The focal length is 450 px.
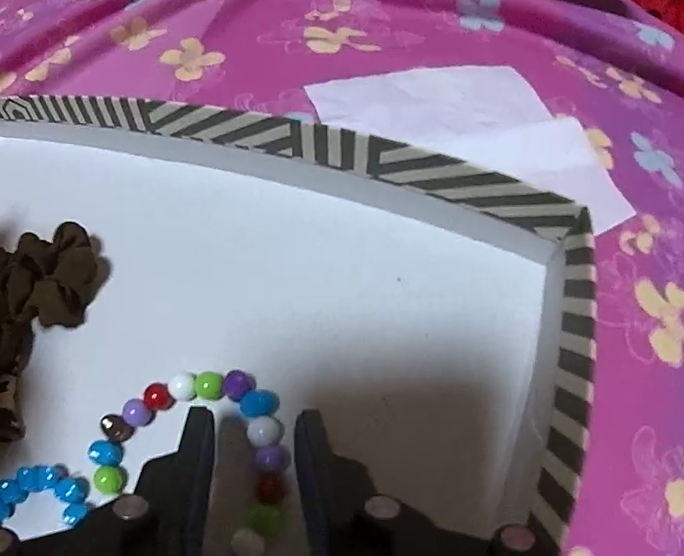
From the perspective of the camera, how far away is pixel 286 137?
163 mm

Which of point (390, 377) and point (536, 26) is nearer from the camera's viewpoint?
point (390, 377)

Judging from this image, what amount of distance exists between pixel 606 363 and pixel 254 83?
0.731ft

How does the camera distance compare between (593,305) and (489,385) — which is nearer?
(593,305)

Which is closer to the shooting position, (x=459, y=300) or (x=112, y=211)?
(x=459, y=300)

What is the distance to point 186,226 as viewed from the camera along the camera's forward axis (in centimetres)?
17.5

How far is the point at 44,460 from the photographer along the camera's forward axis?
0.122 meters

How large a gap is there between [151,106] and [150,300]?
8.4cm

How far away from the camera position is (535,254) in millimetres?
164

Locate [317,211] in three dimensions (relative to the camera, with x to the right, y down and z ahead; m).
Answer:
(-0.009, -0.026, 0.177)

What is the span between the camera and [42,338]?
0.483ft

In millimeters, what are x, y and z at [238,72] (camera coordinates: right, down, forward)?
(-56, -124, 242)

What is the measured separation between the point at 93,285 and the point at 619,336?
0.704 feet

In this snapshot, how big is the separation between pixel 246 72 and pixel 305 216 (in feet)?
0.407

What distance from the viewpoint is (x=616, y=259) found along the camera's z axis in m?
0.175

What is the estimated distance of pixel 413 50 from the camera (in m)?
0.252

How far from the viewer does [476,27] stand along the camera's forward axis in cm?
27.2
